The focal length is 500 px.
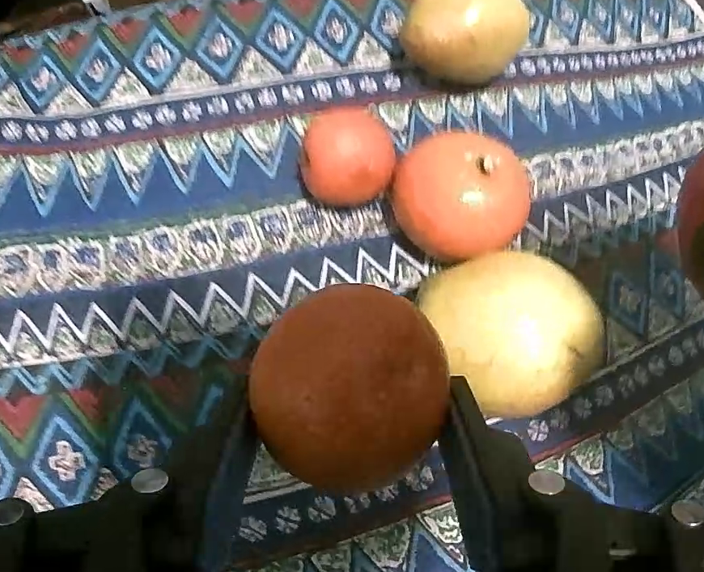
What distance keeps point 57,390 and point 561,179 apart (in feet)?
0.932

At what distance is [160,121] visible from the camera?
0.238 meters

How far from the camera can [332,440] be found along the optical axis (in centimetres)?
9.0

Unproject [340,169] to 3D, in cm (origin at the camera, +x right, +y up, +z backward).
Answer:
(-0.5, 5.1, -21.3)

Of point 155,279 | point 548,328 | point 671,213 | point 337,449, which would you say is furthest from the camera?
point 671,213

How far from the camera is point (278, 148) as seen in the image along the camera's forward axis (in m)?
0.249

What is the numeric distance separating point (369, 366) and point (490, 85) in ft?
0.833

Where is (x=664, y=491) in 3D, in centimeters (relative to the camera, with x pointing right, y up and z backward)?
(14.8, -10.0, -18.7)

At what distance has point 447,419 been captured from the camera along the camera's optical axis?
10.2cm

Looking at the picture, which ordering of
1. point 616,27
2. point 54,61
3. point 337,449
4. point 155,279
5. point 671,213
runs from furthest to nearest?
point 616,27 → point 671,213 → point 54,61 → point 155,279 → point 337,449

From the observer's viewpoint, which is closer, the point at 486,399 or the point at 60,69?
the point at 486,399

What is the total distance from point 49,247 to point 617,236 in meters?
0.301

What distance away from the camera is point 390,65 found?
27.6cm

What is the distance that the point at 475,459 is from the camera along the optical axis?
0.084 meters

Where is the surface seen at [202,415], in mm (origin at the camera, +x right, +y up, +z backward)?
(-61, -53, -192)

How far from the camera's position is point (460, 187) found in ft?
0.660

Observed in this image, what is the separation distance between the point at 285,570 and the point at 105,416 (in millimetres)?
94

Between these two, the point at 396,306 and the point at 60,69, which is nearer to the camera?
the point at 396,306

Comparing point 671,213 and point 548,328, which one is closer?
point 548,328

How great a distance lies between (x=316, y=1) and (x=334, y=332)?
25.2cm

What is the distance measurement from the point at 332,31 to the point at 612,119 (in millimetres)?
198

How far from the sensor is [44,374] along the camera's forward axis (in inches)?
6.88

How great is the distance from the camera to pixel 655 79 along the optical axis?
1.024 feet
